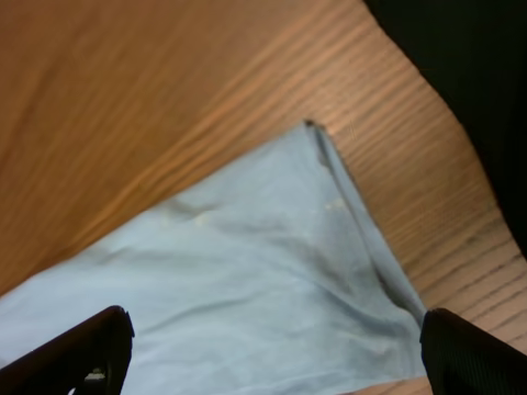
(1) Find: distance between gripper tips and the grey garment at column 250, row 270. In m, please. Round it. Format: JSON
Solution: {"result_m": 0.17}
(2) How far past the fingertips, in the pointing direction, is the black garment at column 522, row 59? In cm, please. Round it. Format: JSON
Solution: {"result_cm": 13}
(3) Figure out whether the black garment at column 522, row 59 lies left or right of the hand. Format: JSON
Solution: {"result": "right"}
